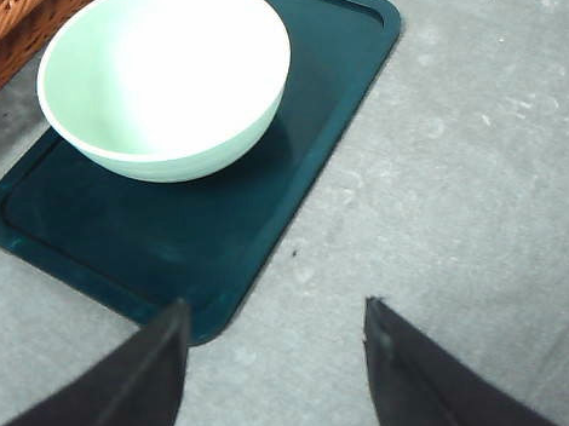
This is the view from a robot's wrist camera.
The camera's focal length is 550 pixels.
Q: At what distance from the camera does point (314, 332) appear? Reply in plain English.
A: Roughly 27.6 cm from the viewpoint.
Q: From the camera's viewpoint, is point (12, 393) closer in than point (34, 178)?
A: yes
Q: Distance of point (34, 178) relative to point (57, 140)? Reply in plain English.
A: 2.8 cm or so.
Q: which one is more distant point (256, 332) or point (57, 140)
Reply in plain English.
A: point (57, 140)
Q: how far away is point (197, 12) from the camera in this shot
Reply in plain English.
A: Point (197, 12) sits about 31.8 cm away.
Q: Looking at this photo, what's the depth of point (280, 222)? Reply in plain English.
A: 29.9 cm.
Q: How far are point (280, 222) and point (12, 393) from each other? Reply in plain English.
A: Around 15.6 cm.
